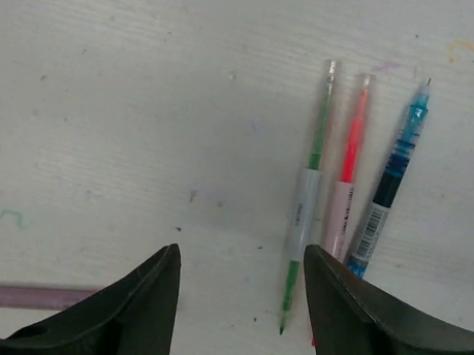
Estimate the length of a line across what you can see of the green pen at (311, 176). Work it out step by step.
Physical size ≈ 14.5 cm
Endpoints: (280, 328), (335, 61)
Size in the image = √((335 - 280)² + (328 - 61)²) = 273 px
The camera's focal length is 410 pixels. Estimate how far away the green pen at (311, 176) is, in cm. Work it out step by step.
Distance from the camera = focal length × physical size / size in the image = 410 × 14.5 / 273 = 21.8 cm
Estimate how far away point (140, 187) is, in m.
0.218
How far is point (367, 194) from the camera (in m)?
0.206
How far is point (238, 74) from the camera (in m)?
0.202
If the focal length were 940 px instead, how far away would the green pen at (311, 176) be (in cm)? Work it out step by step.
Distance from the camera = focal length × physical size / size in the image = 940 × 14.5 / 273 = 49.9 cm
